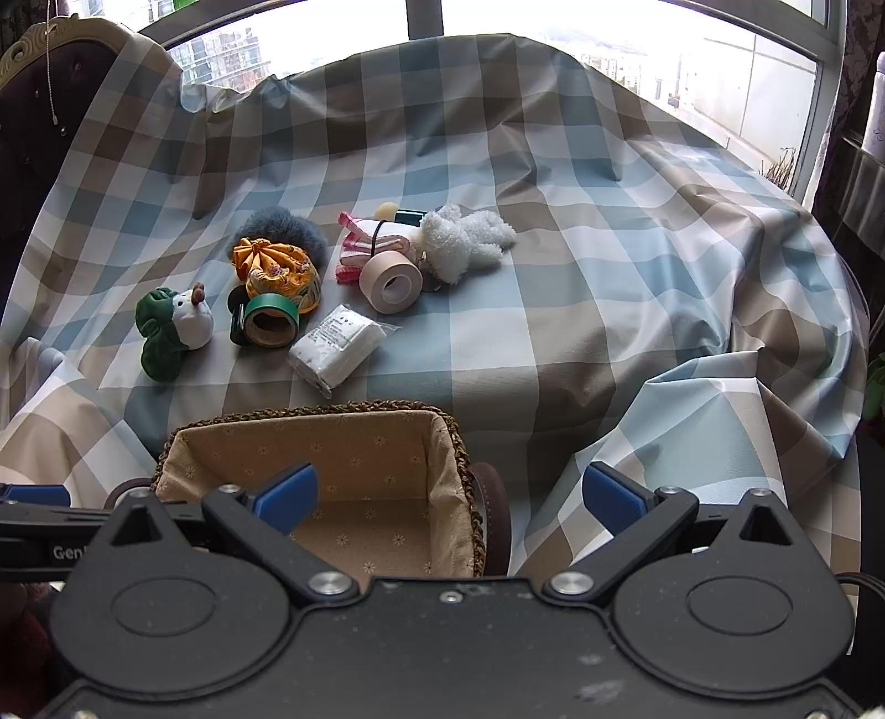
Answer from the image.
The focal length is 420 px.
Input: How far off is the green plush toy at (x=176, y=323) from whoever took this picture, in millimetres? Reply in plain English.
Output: In camera coordinates, the green plush toy at (x=176, y=323) has a depth of 298 mm.
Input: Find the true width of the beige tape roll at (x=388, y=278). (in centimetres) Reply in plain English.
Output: The real-world width of the beige tape roll at (x=388, y=278) is close to 5.3 cm.
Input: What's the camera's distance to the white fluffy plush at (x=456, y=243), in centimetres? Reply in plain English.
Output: From the viewpoint of this photo, the white fluffy plush at (x=456, y=243) is 34.9 cm away.
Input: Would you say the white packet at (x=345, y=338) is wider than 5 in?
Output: no
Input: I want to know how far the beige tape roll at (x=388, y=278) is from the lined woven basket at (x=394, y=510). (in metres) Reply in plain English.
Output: The estimated distance from the lined woven basket at (x=394, y=510) to the beige tape roll at (x=388, y=278) is 0.186 m.
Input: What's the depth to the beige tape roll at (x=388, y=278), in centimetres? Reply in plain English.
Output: The estimated depth of the beige tape roll at (x=388, y=278) from the camera is 32.2 cm.
